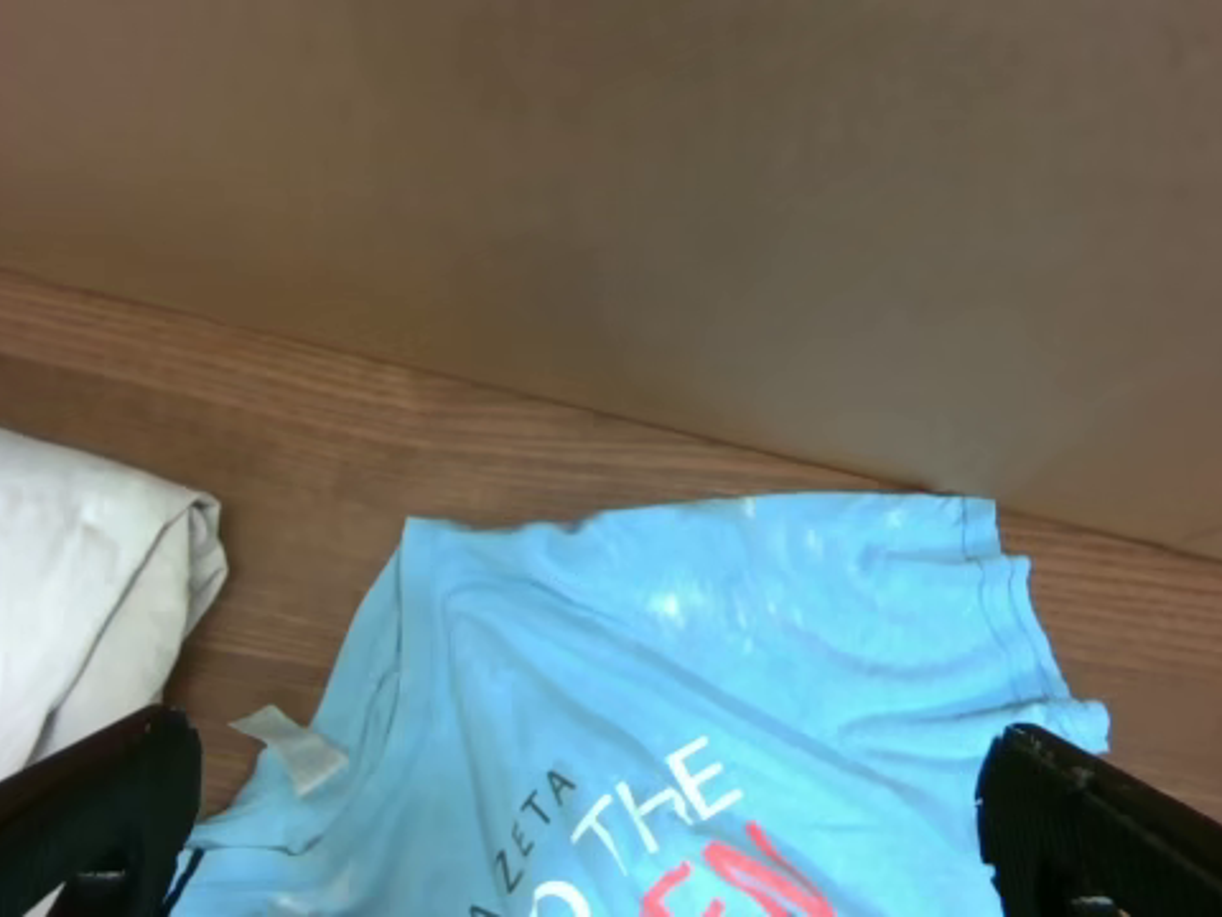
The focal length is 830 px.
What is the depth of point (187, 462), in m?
0.423
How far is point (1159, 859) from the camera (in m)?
0.067
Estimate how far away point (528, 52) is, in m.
0.228
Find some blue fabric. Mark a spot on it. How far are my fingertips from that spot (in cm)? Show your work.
Where the fingertips would meet: pixel (587, 753), depth ~ 9.5 cm
Blue fabric: pixel (670, 701), depth ~ 40.6 cm
Forward = object depth - fingertip depth = 40.6 - 9.5 = 31.1 cm
Right of the fingertips ~ 3.7 cm
Down from the fingertips ~ 8.4 cm
Straight-line distance = sqrt(forward**2 + right**2 + down**2) = sqrt(31.1**2 + 3.7**2 + 8.4**2) = 32.4 cm
